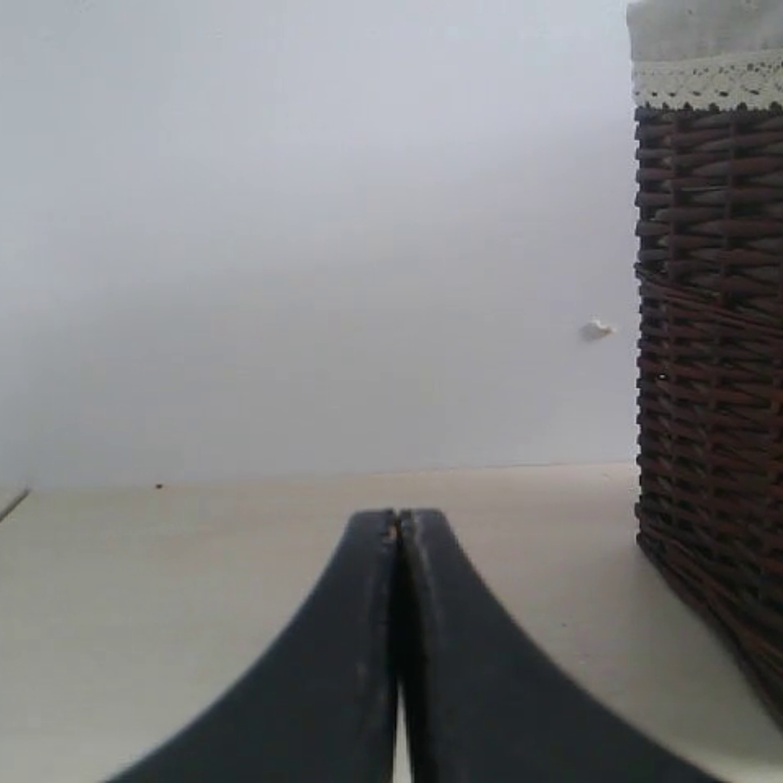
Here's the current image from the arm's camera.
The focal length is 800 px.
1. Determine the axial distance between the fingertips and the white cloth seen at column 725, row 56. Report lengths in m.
0.307 meters
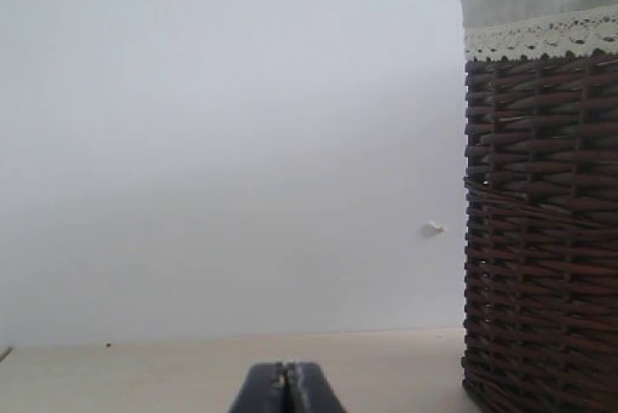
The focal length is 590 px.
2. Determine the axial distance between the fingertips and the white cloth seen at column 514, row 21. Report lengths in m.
0.326 meters
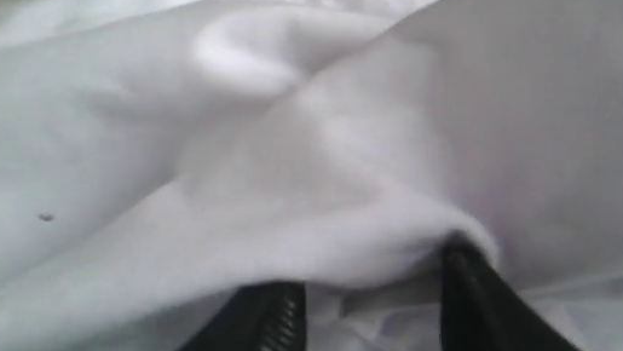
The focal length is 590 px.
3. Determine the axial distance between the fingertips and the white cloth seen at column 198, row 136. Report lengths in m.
0.043 meters
